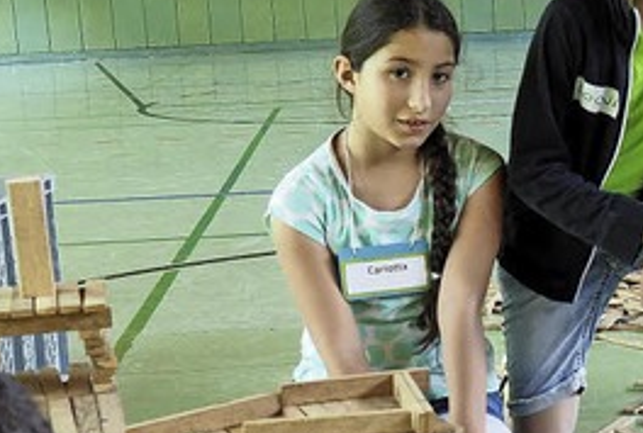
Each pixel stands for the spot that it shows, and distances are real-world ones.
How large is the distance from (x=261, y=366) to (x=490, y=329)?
0.82m

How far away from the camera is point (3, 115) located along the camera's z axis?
504 inches

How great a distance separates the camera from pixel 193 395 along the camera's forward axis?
458 cm

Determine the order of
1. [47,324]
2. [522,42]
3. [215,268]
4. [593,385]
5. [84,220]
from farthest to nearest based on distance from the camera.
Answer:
[522,42]
[84,220]
[215,268]
[593,385]
[47,324]

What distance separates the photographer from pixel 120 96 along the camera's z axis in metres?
14.1

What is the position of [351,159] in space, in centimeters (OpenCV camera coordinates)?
(7, -12, 343)

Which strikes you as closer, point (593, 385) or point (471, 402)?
point (471, 402)

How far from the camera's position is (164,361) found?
5.01 metres

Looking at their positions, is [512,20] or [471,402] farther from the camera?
[512,20]

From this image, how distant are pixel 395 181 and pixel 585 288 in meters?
0.60

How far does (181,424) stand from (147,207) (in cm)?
553

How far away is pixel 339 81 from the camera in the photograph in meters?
3.41

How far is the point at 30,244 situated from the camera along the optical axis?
3012 millimetres

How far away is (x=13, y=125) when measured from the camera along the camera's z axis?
39.6 feet

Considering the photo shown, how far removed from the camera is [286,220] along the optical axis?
3376 mm

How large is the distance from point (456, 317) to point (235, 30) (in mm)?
15574

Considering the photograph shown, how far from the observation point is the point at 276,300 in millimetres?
5780

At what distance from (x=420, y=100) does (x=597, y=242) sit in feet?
1.86

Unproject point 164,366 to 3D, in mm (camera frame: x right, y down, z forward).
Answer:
(-493, 473, 4953)

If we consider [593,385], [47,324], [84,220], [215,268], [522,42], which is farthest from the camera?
[522,42]

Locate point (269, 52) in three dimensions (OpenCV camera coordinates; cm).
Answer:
(-59, -189, 1834)

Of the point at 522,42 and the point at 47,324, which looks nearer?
the point at 47,324

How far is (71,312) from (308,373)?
763 mm
